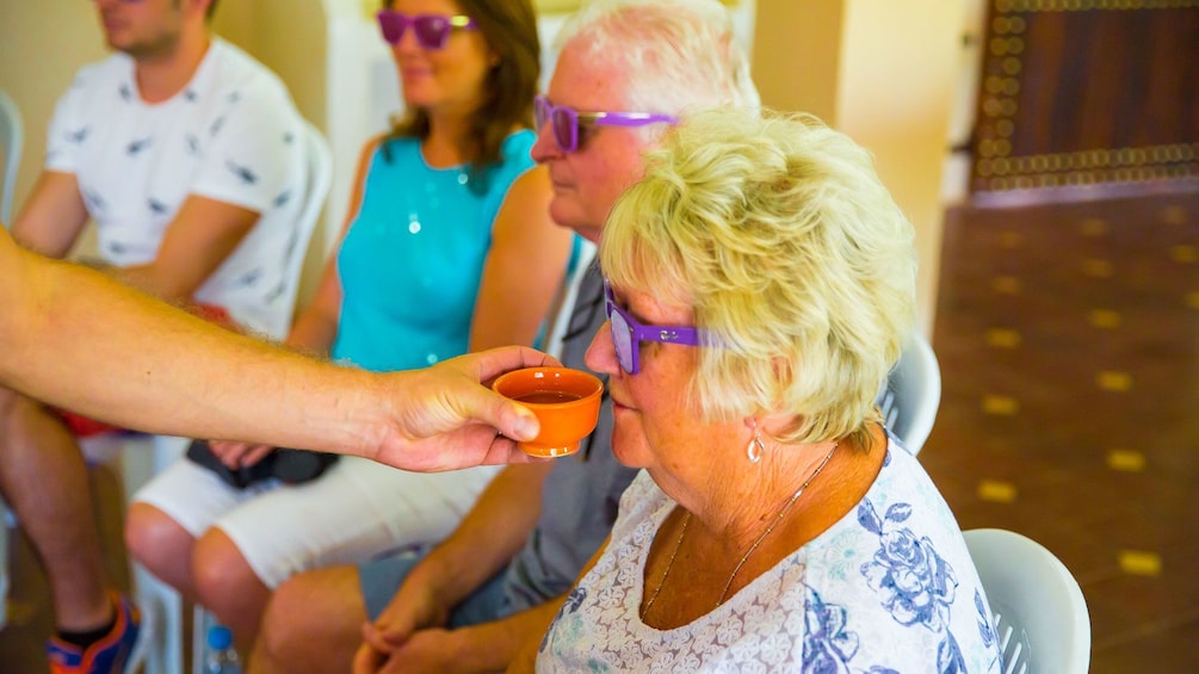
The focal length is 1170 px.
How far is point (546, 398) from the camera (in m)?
1.531
